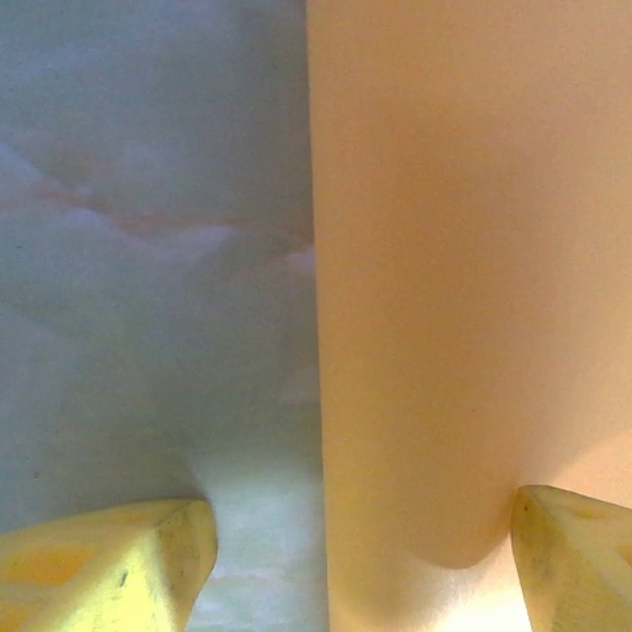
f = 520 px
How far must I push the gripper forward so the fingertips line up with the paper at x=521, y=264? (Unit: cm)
1.1 centimeters or so.
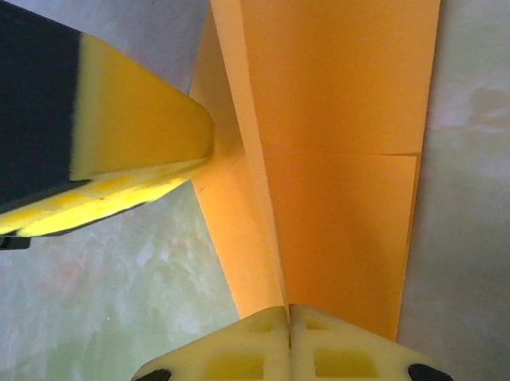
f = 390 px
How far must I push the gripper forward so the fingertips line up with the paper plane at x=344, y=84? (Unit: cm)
3.3 centimeters or so.
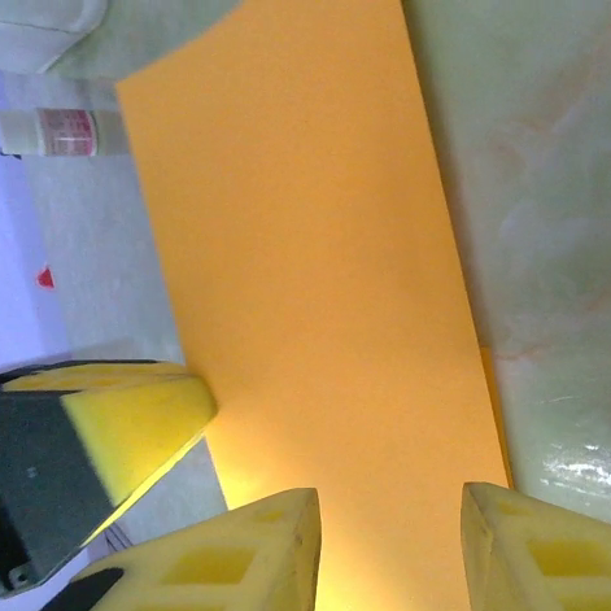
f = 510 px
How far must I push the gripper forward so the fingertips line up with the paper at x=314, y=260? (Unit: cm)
6.1 centimeters or so.
